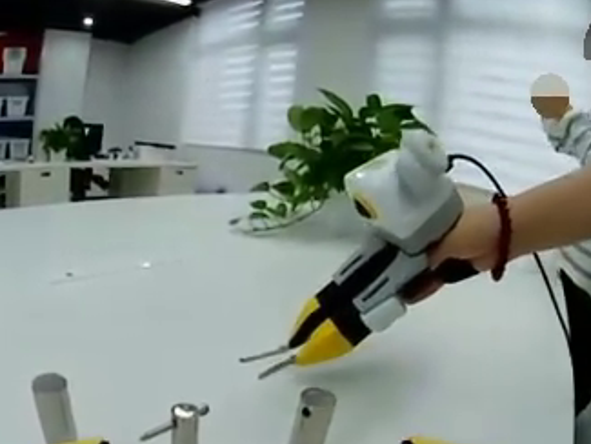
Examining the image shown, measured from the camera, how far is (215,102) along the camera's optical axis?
3.943m

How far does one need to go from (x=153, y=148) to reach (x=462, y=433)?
415.3 centimetres

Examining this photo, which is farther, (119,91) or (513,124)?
(119,91)

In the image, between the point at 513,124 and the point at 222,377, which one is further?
the point at 513,124

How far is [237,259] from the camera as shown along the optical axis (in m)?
0.636

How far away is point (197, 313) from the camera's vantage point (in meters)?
0.410

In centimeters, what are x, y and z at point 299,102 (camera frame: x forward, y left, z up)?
(323.4, -4.9, 103.5)

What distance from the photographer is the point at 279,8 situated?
3353mm

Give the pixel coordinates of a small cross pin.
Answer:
(171, 423)

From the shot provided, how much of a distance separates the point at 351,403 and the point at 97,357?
0.221 m

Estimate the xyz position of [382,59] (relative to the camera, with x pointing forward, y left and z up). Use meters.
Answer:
(2.704, -0.682, 1.246)

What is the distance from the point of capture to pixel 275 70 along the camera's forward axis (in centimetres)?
340.4

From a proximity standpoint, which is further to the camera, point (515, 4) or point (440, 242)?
point (515, 4)

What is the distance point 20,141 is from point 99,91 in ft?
4.495

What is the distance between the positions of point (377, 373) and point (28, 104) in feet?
17.888

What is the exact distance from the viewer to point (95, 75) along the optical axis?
4803 millimetres

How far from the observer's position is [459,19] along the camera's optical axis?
2299 mm

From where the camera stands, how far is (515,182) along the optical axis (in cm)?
215.3
